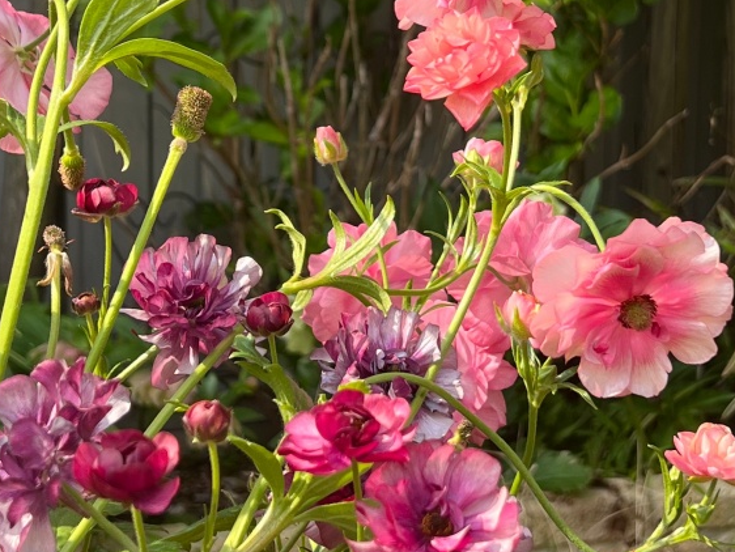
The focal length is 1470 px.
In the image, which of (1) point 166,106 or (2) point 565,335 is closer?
(2) point 565,335

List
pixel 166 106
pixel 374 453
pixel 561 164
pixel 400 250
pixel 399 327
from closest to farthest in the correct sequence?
pixel 374 453
pixel 399 327
pixel 400 250
pixel 561 164
pixel 166 106

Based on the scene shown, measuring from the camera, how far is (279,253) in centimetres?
225

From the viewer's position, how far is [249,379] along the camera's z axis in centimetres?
187

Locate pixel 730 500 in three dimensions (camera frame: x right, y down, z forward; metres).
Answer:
(0.48, 0.30, 1.94)

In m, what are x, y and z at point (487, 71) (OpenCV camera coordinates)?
(0.05, -0.09, 0.62)

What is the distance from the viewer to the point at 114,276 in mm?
2332

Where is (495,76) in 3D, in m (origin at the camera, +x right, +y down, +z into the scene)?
(0.05, -0.08, 0.62)

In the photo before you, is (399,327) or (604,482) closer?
(399,327)

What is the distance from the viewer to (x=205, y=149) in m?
2.41

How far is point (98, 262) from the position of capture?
251 cm

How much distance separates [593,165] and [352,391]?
2.28 m

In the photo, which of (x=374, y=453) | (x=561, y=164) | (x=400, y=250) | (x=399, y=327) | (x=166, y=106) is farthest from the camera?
(x=166, y=106)

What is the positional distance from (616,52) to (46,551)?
93.1 inches

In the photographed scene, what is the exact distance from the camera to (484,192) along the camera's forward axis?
668 millimetres

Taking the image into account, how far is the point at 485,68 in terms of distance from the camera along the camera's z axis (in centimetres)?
62

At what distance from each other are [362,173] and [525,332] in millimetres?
1503

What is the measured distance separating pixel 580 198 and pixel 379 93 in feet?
1.59

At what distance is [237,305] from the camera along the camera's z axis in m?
0.66

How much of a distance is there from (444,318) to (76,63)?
0.21 m

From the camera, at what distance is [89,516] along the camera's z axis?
49 centimetres

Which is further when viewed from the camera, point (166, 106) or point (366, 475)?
point (166, 106)

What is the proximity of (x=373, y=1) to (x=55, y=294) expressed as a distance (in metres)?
1.89
